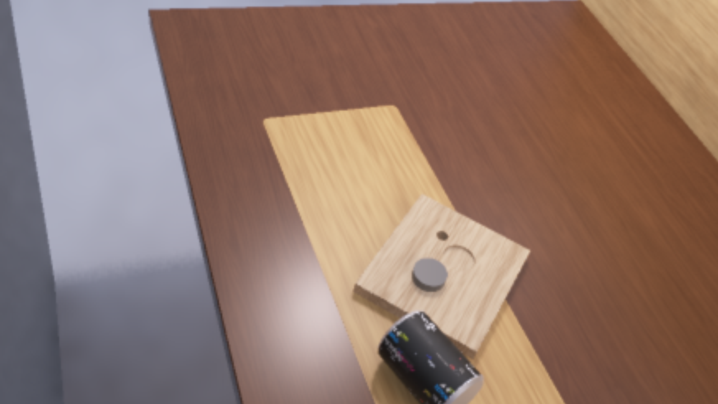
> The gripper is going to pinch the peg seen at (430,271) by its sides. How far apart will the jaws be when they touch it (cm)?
5
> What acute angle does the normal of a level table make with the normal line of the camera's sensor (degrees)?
44
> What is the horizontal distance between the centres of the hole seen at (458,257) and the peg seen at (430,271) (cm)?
6
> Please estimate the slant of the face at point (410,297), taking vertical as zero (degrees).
90
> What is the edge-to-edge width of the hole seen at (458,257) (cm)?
5
